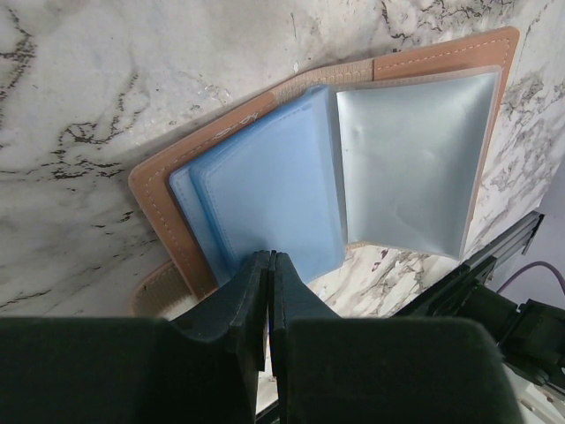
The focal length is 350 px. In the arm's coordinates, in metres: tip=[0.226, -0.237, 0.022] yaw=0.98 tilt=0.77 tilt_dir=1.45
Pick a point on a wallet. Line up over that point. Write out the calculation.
Wallet: at (404, 97)
Where the gripper would land: (253, 247)
Gap right in the picture ≈ 0.048 m
Gap up in the picture ≈ 0.065 m
Picture right, in the arm's axes = (cos(yaw), sin(yaw)) = (cos(0.98), sin(0.98)) = (0.557, 0.830)
Picture up, in the arm's axes = (-sin(yaw), cos(yaw)) = (-0.830, 0.557)
Move = gap right × picture right + gap up × picture up = 0.048 × (0.557, 0.830) + 0.065 × (-0.830, 0.557) = (-0.027, 0.076) m
Target = tip + move = (0.226, -0.237) + (-0.027, 0.076) = (0.199, -0.161) m
Distance to move = √((-0.027)² + 0.076²) = 0.081 m
Lined up already (within 0.02 m)? 0.081 ≥ 0.02, so no
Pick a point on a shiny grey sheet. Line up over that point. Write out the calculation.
Shiny grey sheet: at (412, 139)
Where the gripper would land: (253, 247)
Gap right in the picture ≈ 0.053 m
Gap up in the picture ≈ 0.049 m
Picture right, in the arm's axes = (cos(yaw), sin(yaw)) = (cos(0.98), sin(0.98)) = (0.557, 0.830)
Picture up, in the arm's axes = (-sin(yaw), cos(yaw)) = (-0.830, 0.557)
Move = gap right × picture right + gap up × picture up = 0.053 × (0.557, 0.830) + 0.049 × (-0.830, 0.557) = (-0.011, 0.071) m
Target = tip + move = (0.226, -0.237) + (-0.011, 0.071) = (0.215, -0.166) m
Distance to move = √((-0.011)² + 0.071²) = 0.072 m
Lined up already (within 0.02 m)? 0.072 ≥ 0.02, so no
